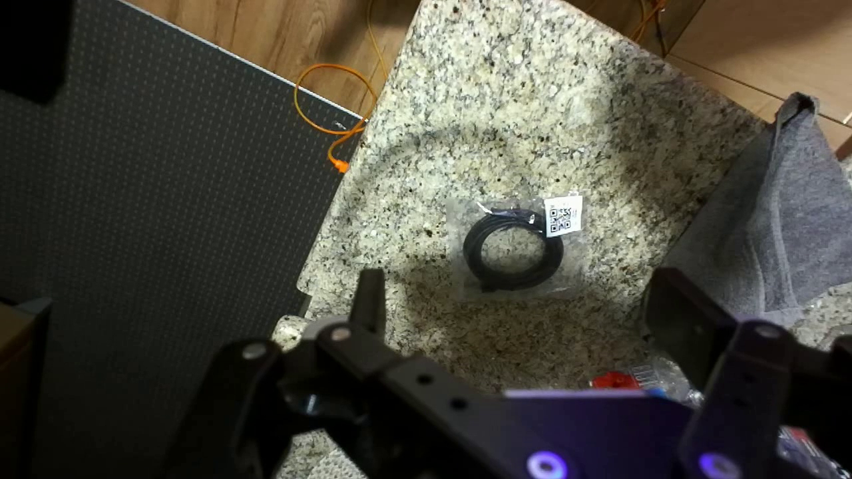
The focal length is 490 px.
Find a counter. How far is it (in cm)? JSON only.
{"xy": [506, 72], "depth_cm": 56.2}
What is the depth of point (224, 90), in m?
1.461
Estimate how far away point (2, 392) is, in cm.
176.4
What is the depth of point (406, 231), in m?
0.673
